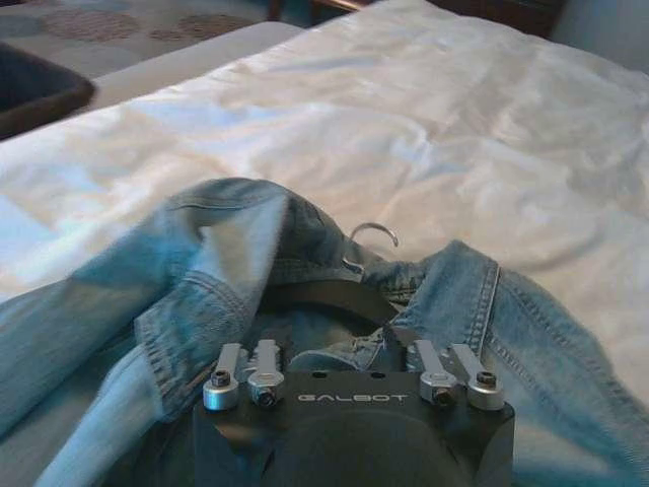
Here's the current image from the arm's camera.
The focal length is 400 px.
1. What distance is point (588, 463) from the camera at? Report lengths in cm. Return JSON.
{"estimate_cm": 30.9}
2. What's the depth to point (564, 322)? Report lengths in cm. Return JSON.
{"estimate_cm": 36.9}
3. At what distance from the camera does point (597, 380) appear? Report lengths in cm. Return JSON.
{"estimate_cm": 34.2}
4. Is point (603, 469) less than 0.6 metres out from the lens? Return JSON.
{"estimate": true}
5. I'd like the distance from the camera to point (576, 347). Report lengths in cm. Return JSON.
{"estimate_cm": 35.9}
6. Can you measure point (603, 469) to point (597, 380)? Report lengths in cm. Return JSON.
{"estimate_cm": 6.9}
